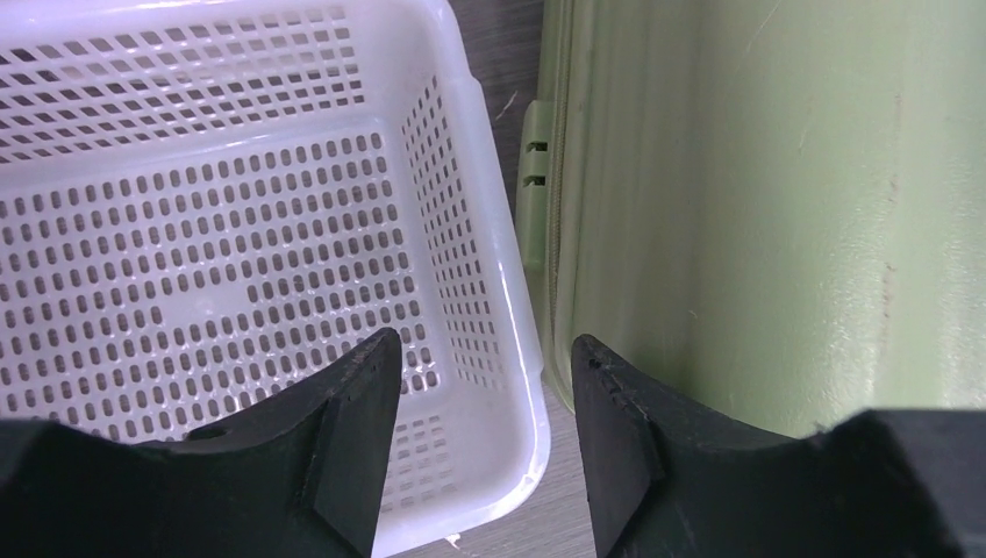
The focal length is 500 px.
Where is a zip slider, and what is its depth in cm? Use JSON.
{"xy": [538, 116], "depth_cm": 24.8}
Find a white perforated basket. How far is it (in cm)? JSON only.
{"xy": [255, 212], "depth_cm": 31.4}
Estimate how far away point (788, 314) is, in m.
0.108
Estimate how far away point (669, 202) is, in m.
0.136
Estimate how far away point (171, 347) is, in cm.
30.4
